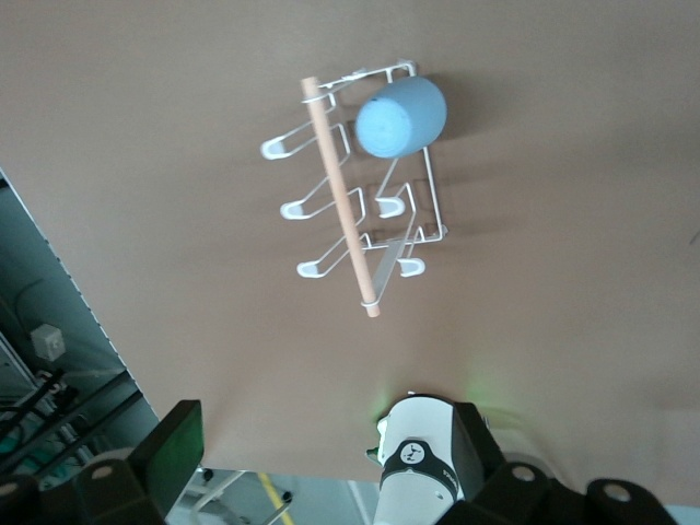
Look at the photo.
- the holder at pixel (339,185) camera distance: 404 millimeters
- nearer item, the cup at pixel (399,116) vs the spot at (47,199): the cup at pixel (399,116)
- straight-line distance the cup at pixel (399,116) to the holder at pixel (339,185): 83 millimeters
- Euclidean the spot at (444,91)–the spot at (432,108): 103 millimeters
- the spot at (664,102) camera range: 450 millimeters
